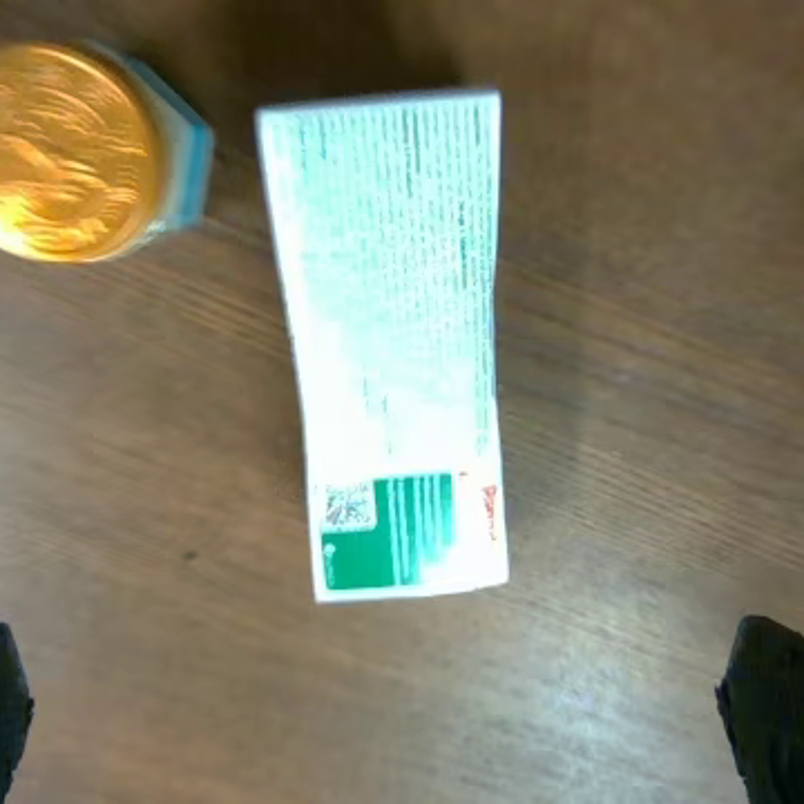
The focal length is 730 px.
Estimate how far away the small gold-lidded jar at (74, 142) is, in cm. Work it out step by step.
Real span ≈ 3.8 cm
Edge pixels: (67, 259), (81, 48)
Apparent span = sqrt((81 - 67)^2 + (259 - 48)^2) = 211 px
Depth = focal length * real span / apparent span = 730 * 3.8 / 211 = 13.1 cm
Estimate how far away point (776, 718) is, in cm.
8.4
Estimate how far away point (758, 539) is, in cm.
22.0
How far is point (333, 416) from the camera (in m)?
0.170
